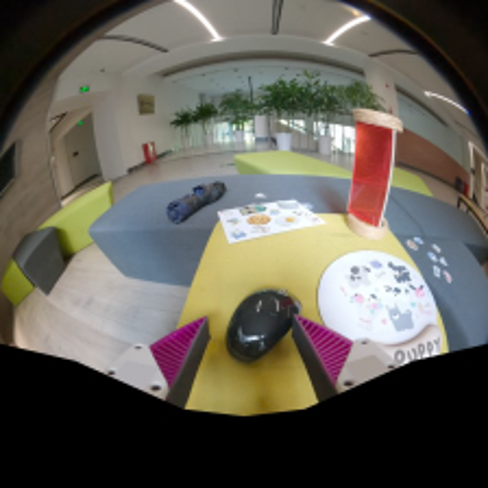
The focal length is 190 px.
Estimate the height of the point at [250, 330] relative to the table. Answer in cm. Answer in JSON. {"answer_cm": 4.0}
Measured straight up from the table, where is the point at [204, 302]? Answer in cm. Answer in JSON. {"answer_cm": 0.0}
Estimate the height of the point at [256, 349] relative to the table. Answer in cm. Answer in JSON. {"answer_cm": 3.0}
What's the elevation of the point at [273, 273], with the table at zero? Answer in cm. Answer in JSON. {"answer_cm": 0.0}
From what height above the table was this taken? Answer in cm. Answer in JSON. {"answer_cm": 20.6}
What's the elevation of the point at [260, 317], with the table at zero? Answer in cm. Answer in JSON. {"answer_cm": 4.2}
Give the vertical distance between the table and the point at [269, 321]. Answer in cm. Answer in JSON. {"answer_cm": 4.1}
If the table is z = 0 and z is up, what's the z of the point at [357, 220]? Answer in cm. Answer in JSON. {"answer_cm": 1.9}
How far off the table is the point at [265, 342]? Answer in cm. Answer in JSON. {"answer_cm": 3.3}
